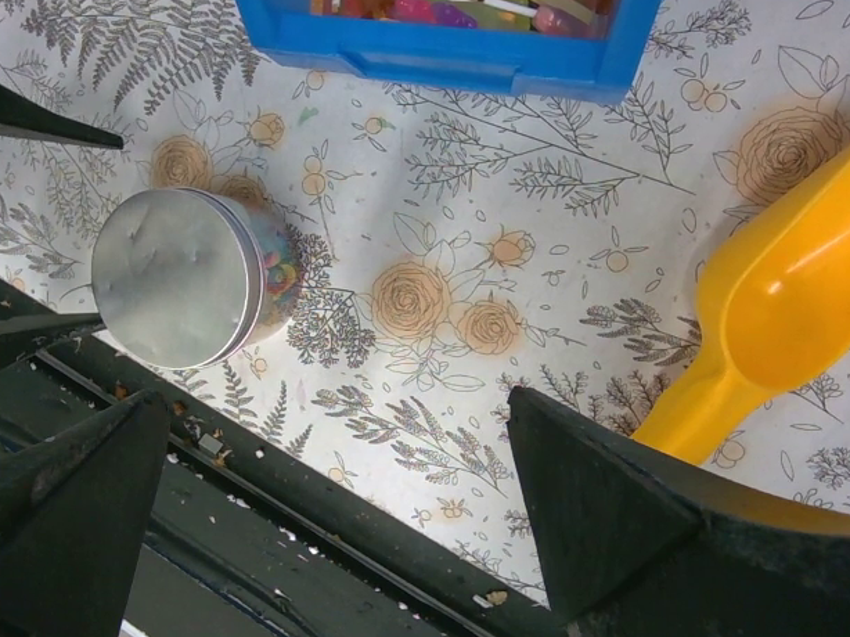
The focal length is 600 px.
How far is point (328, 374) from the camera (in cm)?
32.2
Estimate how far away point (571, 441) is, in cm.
11.0
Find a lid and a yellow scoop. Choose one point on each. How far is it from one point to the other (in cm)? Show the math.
Lid: pixel (176, 263), depth ~ 26.6 cm
Yellow scoop: pixel (816, 267), depth ~ 23.1 cm
Gap in the image plane ~ 25.9 cm
Depth gap = 26.6 - 23.1 = 3.5 cm
Distance = sqrt(gap in the image plane**2 + depth gap**2) = sqrt(25.9**2 + 3.5**2) = 26.1 cm
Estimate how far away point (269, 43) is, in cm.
24.9
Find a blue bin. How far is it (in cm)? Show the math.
Pixel: (482, 60)
Edge pixels: (255, 47), (644, 47)
Size in pixels = 644 - 255 = 389 px
Real size ~ 15.0 cm
Distance = focal length * real size / size in pixels = 600 * 15.0 / 389 = 23.1 cm
